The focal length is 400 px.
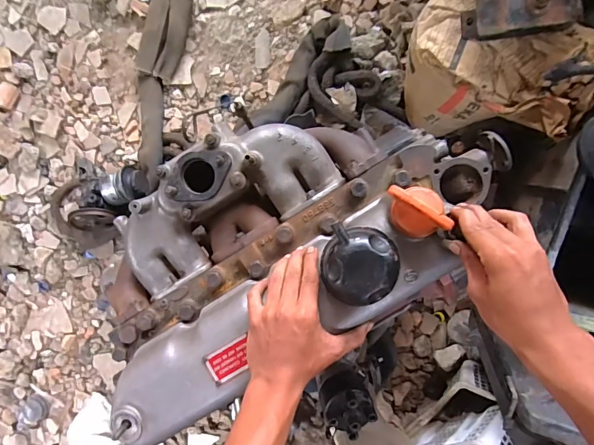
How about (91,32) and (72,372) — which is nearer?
(91,32)

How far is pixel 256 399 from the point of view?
1.270 feet

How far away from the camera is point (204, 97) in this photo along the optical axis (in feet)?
3.431

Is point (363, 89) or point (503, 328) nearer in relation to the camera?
point (503, 328)

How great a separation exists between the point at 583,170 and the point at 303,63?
0.623 m

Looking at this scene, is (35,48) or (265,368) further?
(35,48)

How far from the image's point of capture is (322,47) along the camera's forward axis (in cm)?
97.6

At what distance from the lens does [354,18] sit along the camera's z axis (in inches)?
39.28

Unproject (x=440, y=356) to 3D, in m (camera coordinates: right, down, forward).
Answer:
(0.370, 0.351, 1.029)

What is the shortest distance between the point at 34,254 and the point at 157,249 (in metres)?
0.774

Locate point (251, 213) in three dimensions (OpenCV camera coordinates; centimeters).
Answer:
(-6.5, -1.1, 57.3)

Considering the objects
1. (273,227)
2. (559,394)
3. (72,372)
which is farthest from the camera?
(72,372)

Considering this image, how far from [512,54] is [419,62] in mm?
161

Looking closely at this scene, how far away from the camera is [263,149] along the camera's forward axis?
0.539 m

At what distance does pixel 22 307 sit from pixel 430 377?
3.782 feet

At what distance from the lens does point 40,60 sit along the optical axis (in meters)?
1.043

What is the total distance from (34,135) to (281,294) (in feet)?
3.153

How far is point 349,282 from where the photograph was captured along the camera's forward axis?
40.4 cm

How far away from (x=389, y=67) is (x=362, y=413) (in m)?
0.764

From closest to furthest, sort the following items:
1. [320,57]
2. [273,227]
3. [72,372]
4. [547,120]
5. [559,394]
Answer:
[559,394], [273,227], [547,120], [320,57], [72,372]

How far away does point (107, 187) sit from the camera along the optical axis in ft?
3.148

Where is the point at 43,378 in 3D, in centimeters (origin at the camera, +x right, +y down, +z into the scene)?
(-73.4, 45.3, 112.6)

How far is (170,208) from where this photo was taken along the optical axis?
1.750 feet
